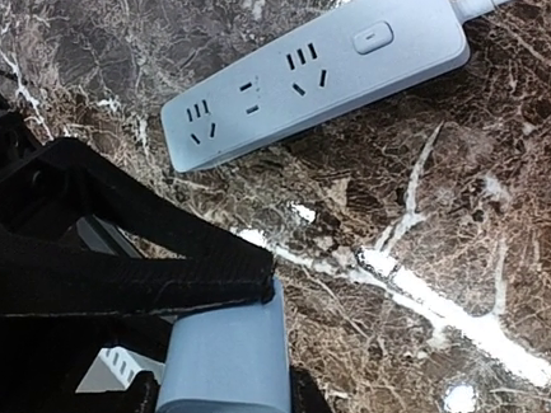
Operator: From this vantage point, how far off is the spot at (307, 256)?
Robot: 9.5 inches.
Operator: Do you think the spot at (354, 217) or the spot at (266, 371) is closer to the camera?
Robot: The spot at (266, 371).
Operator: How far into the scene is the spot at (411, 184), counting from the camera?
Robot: 8.1 inches.
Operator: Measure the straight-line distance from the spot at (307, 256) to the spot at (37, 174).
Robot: 6.3 inches.
